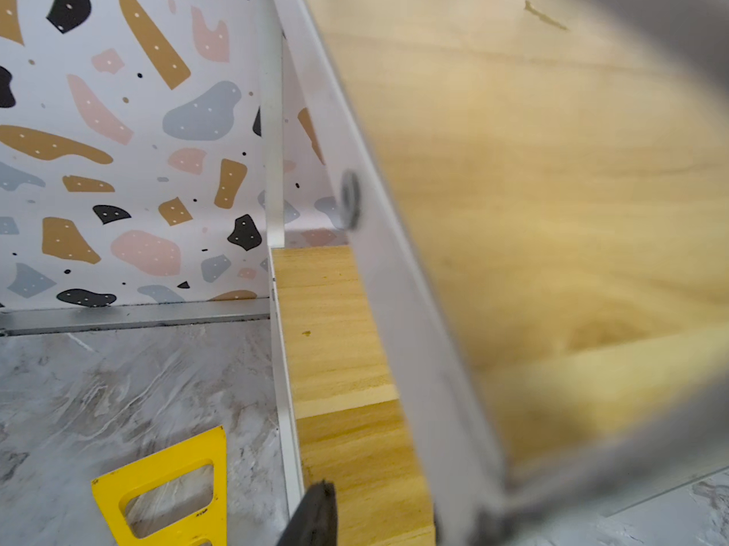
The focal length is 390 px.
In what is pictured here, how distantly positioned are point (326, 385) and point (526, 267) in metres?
0.164

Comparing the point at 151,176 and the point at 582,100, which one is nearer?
the point at 582,100

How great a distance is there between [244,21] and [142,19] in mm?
61

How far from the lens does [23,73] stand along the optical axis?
0.868ft

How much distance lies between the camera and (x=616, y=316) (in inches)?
2.49

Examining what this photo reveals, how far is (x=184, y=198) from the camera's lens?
354 mm

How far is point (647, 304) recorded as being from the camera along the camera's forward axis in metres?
0.065

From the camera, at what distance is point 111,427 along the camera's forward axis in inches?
13.36

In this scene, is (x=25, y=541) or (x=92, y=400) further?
(x=92, y=400)

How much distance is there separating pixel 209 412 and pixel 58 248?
0.191 meters

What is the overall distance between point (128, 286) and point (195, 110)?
0.199 meters

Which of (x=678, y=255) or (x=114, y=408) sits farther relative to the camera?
(x=114, y=408)

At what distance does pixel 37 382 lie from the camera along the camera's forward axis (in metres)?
0.356

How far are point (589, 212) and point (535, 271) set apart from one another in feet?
0.077

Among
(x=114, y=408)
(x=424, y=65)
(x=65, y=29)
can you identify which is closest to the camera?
(x=424, y=65)

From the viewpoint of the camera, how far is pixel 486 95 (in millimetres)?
94

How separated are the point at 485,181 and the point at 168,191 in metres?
0.335

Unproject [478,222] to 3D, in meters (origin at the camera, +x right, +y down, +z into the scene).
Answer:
(0.021, -0.008, 0.068)

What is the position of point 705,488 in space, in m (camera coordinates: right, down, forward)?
(0.355, 0.210, 0.372)

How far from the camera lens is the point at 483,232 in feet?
0.221

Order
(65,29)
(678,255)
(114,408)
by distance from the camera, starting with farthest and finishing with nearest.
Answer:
(114,408), (65,29), (678,255)

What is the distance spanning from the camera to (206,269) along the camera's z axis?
16.54 inches

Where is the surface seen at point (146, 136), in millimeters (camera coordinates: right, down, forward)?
(-165, -97, 308)
